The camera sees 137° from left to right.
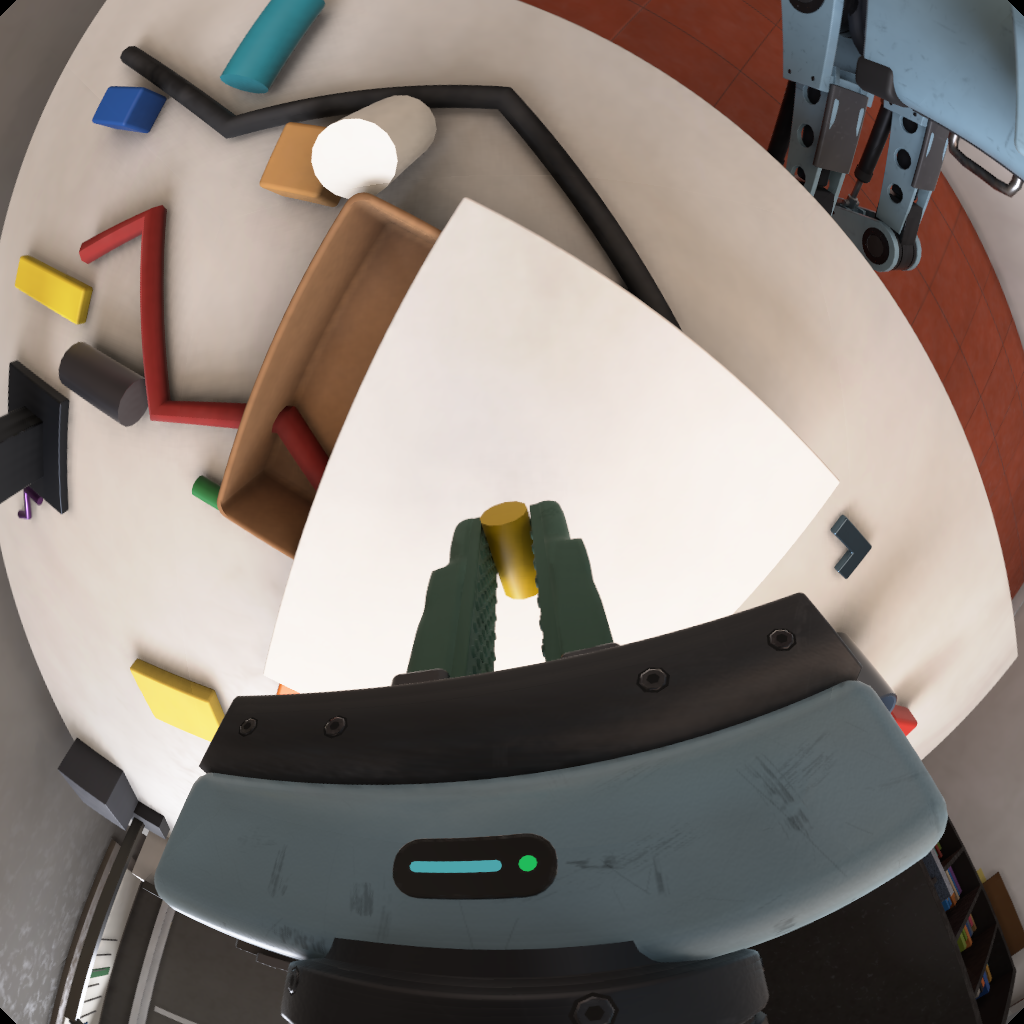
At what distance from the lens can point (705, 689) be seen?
0.167 ft

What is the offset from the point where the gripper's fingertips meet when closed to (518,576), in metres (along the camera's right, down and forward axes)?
(0.002, 0.014, -0.011)

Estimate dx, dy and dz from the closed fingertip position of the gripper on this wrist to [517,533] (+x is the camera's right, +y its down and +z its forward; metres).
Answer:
(0.001, -0.001, -0.018)

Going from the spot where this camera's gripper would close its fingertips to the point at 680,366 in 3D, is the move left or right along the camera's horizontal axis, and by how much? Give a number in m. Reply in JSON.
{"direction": "right", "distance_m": 0.073}

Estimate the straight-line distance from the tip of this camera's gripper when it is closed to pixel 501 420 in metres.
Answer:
0.054

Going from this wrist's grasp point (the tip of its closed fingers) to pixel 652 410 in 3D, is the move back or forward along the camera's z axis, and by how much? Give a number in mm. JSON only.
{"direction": "forward", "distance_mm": 26}

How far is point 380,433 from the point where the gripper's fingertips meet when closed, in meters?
0.077

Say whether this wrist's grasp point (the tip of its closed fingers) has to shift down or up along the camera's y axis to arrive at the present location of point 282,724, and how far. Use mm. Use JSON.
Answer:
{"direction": "down", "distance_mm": 30}

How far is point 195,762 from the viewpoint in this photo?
451mm

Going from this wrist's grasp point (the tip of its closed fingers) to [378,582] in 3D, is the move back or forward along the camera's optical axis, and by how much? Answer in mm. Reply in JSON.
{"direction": "forward", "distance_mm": 64}

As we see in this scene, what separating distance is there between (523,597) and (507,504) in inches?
1.27

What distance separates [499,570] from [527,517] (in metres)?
0.021

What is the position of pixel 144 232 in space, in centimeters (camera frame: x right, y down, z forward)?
(-23.0, -17.5, 15.7)

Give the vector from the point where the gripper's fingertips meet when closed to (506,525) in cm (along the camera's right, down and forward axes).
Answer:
(-0.2, -0.4, -1.9)

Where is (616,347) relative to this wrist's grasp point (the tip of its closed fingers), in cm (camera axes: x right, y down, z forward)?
(4.3, -7.6, 1.3)

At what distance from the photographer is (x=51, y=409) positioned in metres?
0.204

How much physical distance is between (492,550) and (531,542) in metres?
0.013

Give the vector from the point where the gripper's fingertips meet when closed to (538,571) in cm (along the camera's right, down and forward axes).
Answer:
(0.7, 0.8, -4.2)

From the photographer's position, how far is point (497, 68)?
0.480 feet

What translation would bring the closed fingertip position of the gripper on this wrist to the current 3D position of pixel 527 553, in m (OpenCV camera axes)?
(0.005, 0.006, -0.013)
